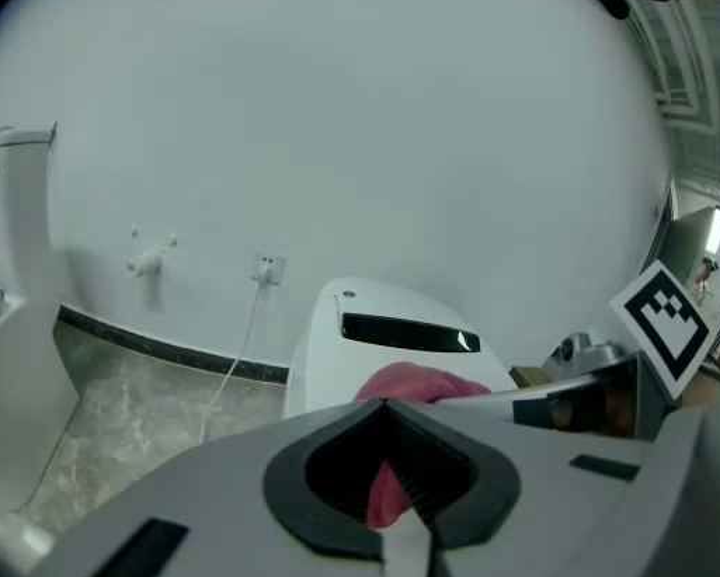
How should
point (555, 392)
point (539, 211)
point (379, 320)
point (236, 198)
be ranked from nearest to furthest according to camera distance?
point (555, 392)
point (379, 320)
point (236, 198)
point (539, 211)

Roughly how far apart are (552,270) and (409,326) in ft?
2.804

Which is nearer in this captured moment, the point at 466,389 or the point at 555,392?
the point at 555,392

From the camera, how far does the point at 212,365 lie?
64.7 cm

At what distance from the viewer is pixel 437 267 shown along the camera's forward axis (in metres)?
0.627

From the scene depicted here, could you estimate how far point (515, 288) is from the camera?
71.6cm

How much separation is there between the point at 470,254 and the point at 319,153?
1.729 feet

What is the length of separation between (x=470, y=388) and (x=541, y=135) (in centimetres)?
85.0

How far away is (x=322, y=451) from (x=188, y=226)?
25.02 inches

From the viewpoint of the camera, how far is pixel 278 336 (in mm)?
642

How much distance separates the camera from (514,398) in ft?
0.309

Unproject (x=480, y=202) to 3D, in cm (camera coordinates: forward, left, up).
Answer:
(55.6, -35.7, 26.3)

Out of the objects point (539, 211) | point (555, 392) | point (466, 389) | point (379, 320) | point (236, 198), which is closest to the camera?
point (555, 392)

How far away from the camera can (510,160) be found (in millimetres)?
507

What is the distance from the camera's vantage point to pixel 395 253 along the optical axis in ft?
1.931

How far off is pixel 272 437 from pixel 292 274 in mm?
532

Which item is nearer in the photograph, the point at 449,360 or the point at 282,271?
the point at 449,360

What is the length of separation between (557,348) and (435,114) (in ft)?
4.784

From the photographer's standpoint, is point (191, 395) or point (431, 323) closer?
point (431, 323)

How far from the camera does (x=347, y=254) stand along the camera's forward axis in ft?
1.875

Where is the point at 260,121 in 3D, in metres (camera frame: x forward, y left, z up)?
(0.406, 0.238, 0.390)

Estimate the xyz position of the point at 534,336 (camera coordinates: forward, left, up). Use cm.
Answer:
(87.2, -89.5, -24.2)

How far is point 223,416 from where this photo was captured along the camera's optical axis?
542 mm
